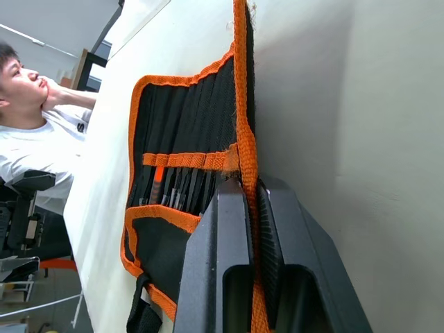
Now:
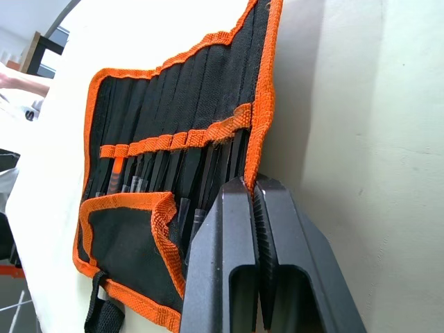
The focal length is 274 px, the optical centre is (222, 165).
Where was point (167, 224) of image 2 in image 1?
hidden
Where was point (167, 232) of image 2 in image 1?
hidden
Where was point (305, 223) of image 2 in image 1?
on the gripper
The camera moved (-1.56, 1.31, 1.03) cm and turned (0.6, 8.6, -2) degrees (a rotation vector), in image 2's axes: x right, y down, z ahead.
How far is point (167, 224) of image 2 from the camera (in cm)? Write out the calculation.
In image 1: hidden, so can't triangulate
Depth by eye ≈ 12.8 cm
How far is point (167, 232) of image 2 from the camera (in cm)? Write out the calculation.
In image 1: hidden, so can't triangulate
Depth by eye ≈ 12.5 cm
